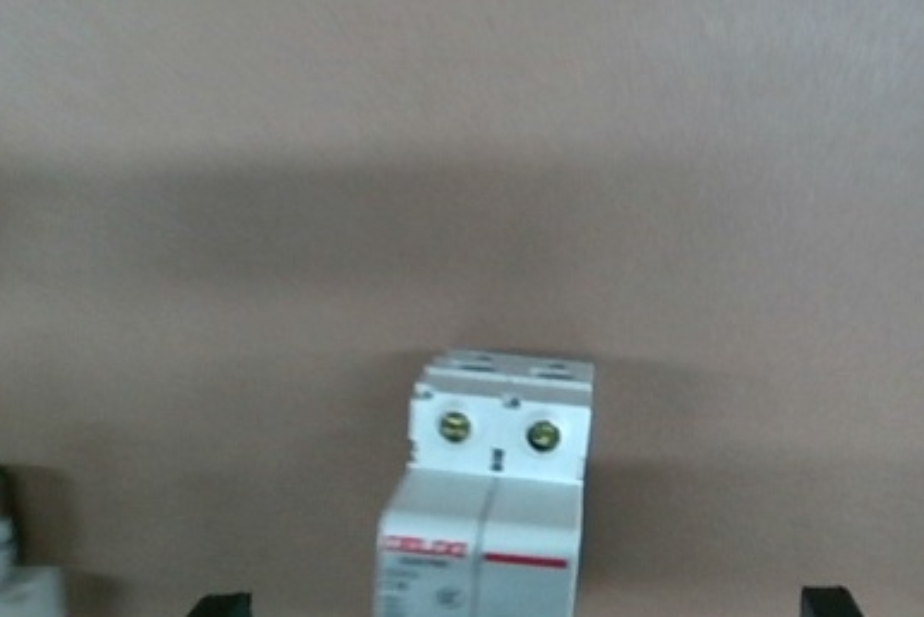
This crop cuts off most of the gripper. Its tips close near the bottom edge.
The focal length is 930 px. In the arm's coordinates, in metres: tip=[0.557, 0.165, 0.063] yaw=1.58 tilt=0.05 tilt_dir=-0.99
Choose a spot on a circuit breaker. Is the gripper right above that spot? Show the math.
Circuit breaker: pixel (483, 555)
Spot straight below the gripper: (530, 594)
Error right in the image ≈ -0.008 m
Error up in the image ≈ 0.007 m
Image right, in the arm's axes = (cos(yaw), sin(yaw)) = (cos(1.58), sin(1.58)) = (-0.009, 1.000)
Image up, in the arm's axes = (-sin(yaw), cos(yaw)) = (-1.000, -0.009)
Move = error right × image right + error up × image up = -0.008 × (-0.009, 1.000) + 0.007 × (-1.000, -0.009) = (-0.007, -0.008) m
Target = tip + move = (0.557, 0.165) + (-0.007, -0.008) = (0.550, 0.157) m
Length of the move = √((-0.007)² + (-0.008)²) = 0.011 m
Lined up (within 0.02 m)? 0.011 < 0.02, so yes
